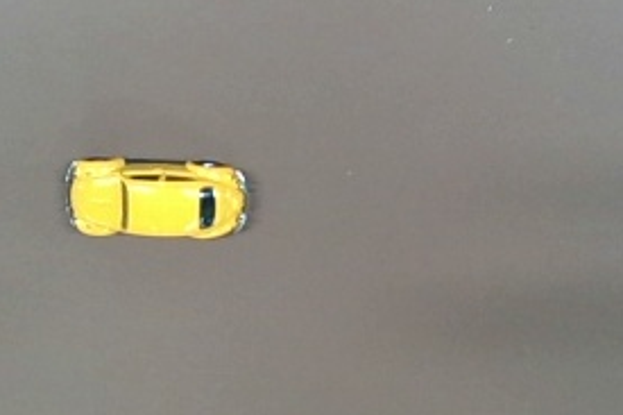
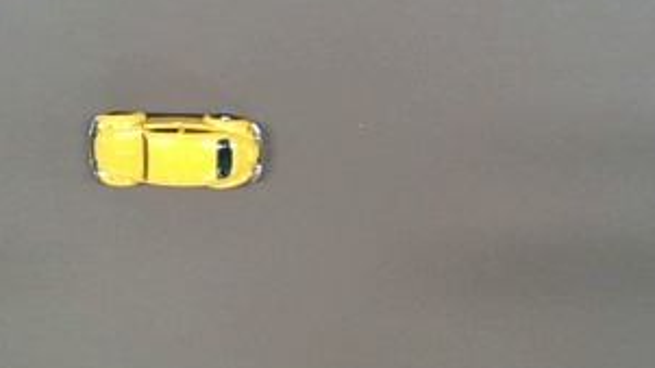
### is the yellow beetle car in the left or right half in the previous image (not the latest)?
left

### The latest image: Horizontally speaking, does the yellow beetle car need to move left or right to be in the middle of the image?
right

